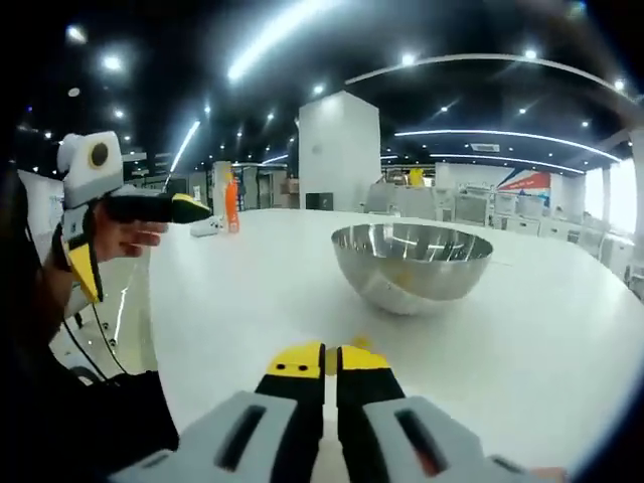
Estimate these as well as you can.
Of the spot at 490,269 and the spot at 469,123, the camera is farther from the spot at 469,123.
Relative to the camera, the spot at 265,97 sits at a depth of 3.0 metres.
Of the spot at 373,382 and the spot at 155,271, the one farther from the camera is the spot at 155,271.
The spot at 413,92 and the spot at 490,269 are 3.8 metres apart.
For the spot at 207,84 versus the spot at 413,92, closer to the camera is the spot at 207,84.
